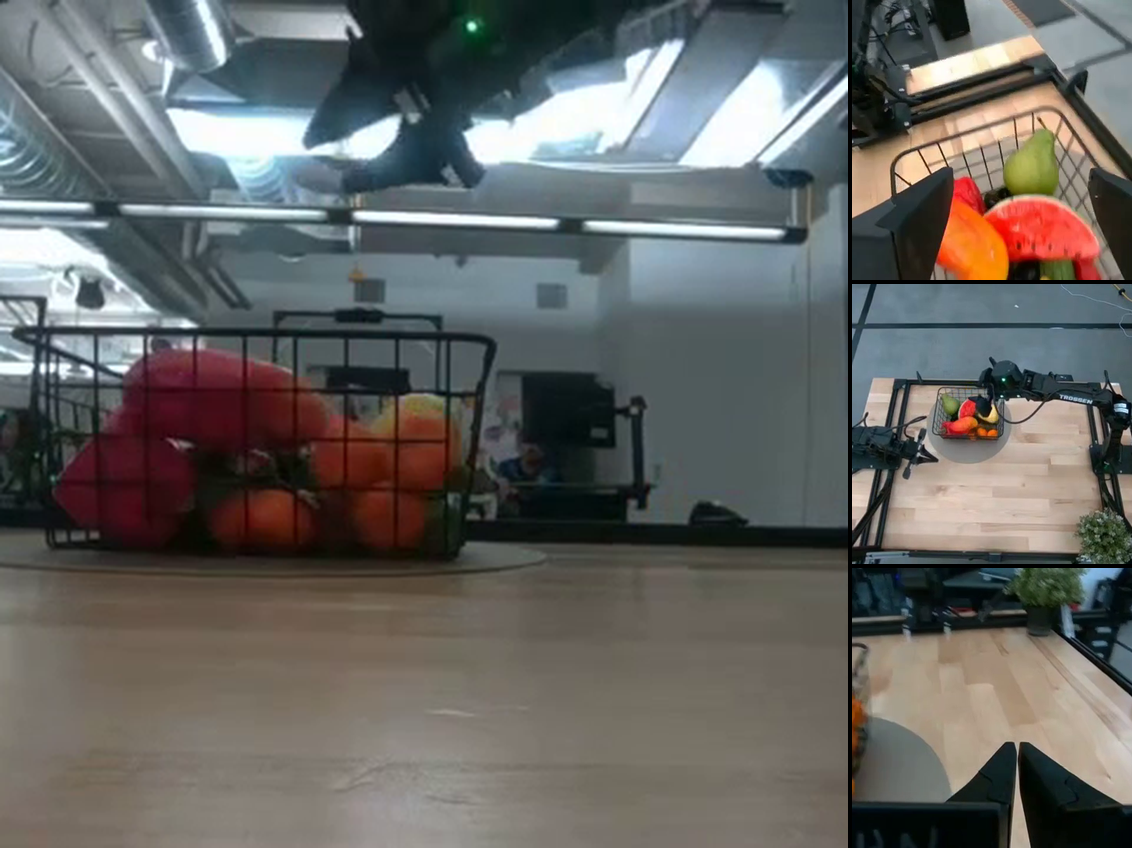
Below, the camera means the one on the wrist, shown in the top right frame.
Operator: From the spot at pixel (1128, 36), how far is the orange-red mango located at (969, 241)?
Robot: 244.0 cm
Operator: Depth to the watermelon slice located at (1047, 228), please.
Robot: 25.5 cm
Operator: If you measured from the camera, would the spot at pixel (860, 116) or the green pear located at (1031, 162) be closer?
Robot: the spot at pixel (860, 116)
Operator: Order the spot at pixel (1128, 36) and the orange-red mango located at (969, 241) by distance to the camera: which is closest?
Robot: the orange-red mango located at (969, 241)
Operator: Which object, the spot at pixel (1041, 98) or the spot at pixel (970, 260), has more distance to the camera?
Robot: the spot at pixel (1041, 98)
